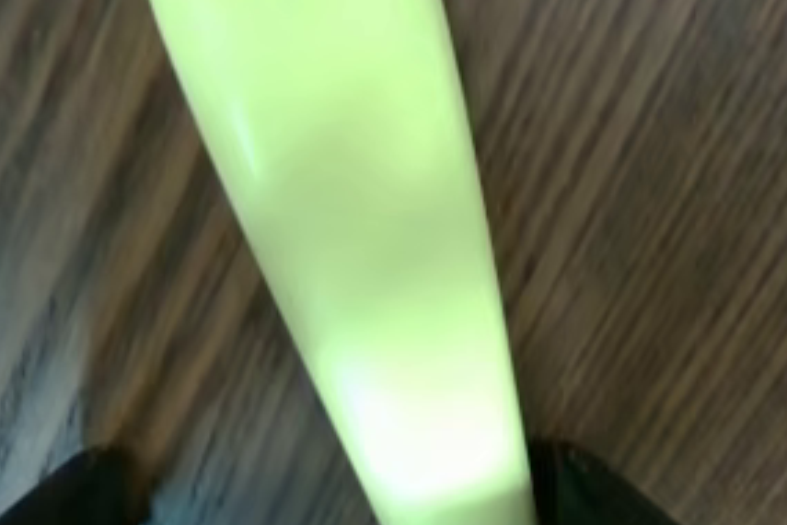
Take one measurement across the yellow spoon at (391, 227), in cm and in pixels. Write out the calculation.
True size ~ 2.0 cm
Edges: (264, 268), (477, 200)
Size in pixels = sqrt((477 - 264)**2 + (268 - 200)**2) = 224 px
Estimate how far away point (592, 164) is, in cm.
8.5
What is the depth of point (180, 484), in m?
0.097
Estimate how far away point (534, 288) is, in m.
0.090
